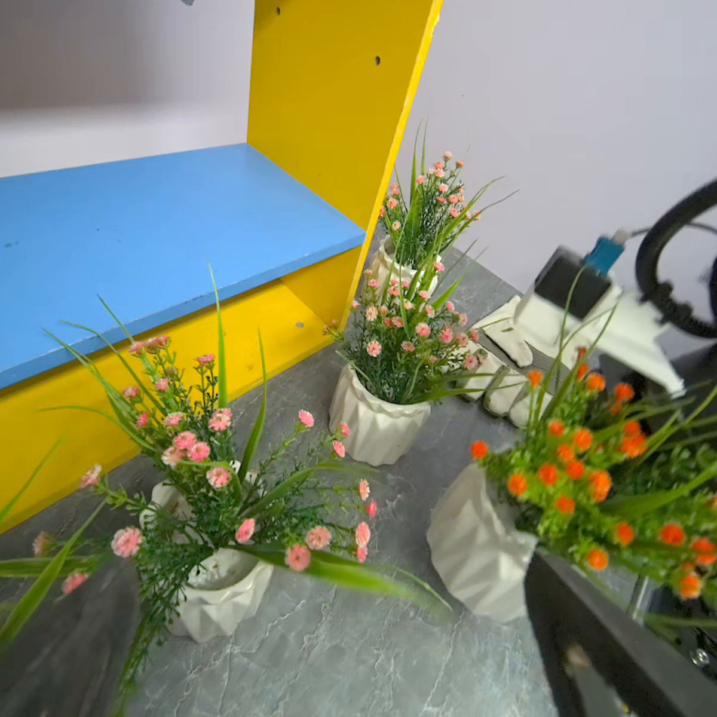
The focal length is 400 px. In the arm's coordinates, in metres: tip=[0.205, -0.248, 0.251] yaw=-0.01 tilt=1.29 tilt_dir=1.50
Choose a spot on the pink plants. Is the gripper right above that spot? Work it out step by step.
Pink plants: pixel (218, 498)
Spot straight below the gripper: (275, 671)
Error right in the image ≈ -0.035 m
Error up in the image ≈ 0.069 m
Image right, in the arm's axes = (cos(yaw), sin(yaw)) = (cos(-0.01), sin(-0.01)) = (1.000, -0.010)
Image up, in the arm's axes = (-sin(yaw), cos(yaw)) = (0.010, 1.000)
Move = error right × image right + error up × image up = -0.035 × (1.000, -0.010) + 0.069 × (0.010, 1.000) = (-0.034, 0.069) m
Target = tip + move = (0.205, -0.248) + (-0.034, 0.069) = (0.171, -0.179) m
Length of the move = √((-0.034)² + 0.069²) = 0.077 m
Lined up (within 0.02 m)? 0.077 ≥ 0.02, so no
